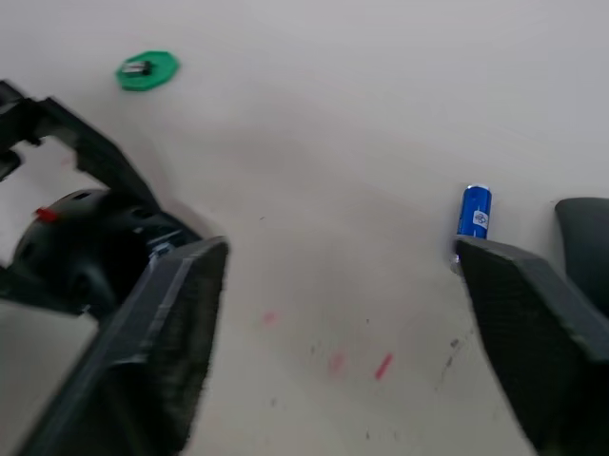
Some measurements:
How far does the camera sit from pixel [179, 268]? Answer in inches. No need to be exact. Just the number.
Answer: 3
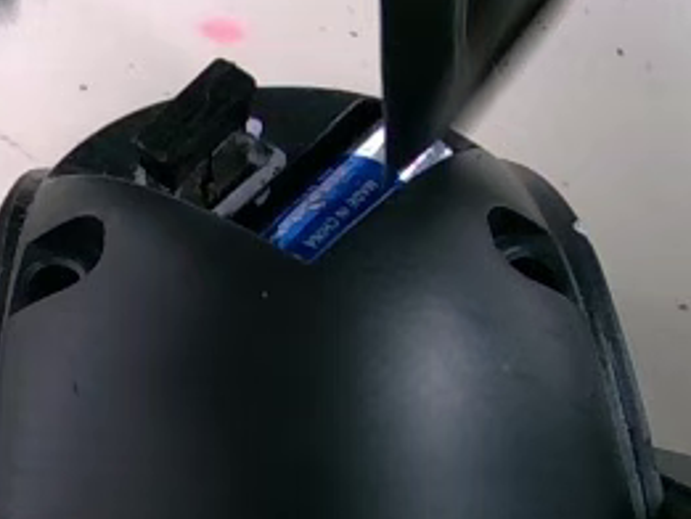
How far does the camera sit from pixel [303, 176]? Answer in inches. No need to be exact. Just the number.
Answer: 4
